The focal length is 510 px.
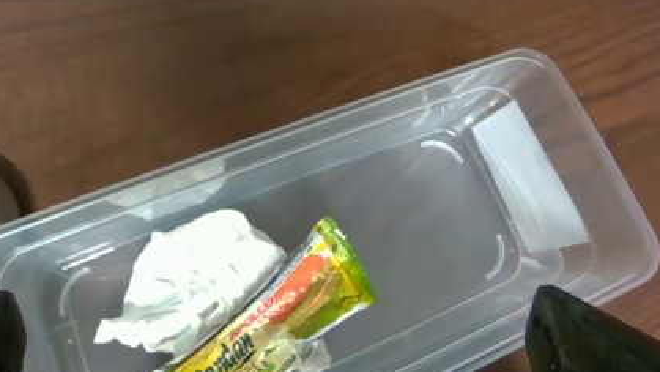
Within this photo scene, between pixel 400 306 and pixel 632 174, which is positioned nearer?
pixel 400 306

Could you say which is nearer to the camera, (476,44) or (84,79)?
(84,79)

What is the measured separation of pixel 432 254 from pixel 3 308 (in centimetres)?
29.5

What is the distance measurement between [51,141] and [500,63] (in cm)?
27.8

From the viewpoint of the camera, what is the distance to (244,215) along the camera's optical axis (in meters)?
0.331

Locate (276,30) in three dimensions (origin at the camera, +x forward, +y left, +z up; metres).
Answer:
(0.367, 0.040, 0.114)

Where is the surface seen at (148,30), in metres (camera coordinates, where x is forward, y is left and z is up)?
(0.346, 0.129, 0.111)

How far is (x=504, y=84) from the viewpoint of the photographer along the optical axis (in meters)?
0.310

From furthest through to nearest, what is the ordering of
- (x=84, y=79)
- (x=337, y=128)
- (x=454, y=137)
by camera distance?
(x=454, y=137)
(x=84, y=79)
(x=337, y=128)

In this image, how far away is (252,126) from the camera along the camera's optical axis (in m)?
0.347

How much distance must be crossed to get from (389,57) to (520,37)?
0.359 ft

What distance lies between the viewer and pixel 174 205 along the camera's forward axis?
0.295 meters

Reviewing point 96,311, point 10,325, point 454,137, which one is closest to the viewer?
point 10,325

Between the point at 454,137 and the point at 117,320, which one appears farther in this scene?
the point at 454,137

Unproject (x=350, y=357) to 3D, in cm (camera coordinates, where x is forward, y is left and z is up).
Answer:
(32.5, -1.1, -10.4)

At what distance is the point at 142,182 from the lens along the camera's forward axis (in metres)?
0.230

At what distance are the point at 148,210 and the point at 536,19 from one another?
0.333 metres

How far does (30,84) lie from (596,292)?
35.8cm

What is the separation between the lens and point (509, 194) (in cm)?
34.9

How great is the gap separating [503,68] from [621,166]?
16.8 cm

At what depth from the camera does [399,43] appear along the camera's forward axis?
0.387 meters

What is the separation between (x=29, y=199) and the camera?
30.3 centimetres

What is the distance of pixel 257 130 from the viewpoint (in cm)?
34.7
